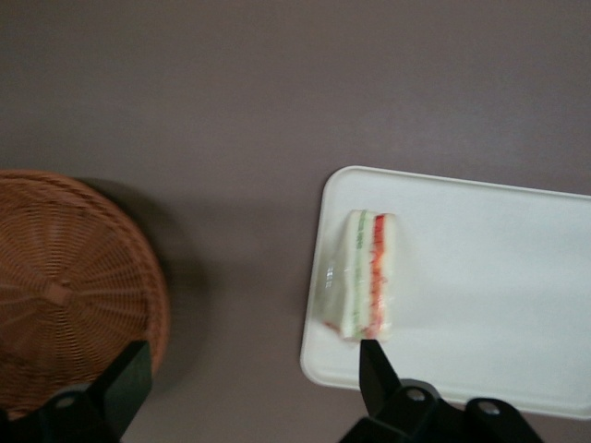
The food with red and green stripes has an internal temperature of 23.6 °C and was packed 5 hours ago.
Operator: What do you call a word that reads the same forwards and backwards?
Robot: A palindrome
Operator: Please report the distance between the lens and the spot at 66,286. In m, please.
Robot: 0.426 metres
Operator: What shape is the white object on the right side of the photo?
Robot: It is a rectangle with rounded corners.
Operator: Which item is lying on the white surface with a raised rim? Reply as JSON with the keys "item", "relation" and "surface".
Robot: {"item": "sandwich", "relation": "on", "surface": "white tray"}
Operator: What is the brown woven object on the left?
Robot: A wicker basket
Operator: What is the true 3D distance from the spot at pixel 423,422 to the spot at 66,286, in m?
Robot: 0.456 metres
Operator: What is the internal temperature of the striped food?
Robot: 23.6 °C
